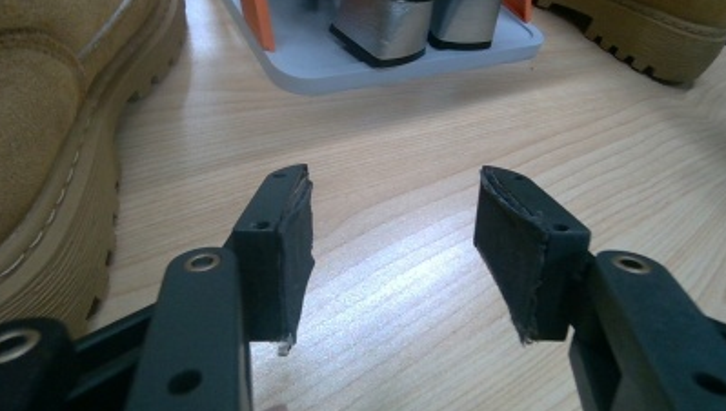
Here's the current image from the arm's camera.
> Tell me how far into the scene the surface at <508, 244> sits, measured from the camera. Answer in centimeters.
9.3
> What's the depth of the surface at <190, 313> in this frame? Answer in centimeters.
6.3
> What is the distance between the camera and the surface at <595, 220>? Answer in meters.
0.226
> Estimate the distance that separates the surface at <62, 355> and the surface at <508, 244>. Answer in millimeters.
87
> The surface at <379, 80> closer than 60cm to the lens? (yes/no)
Yes.
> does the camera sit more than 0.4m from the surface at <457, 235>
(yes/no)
No.
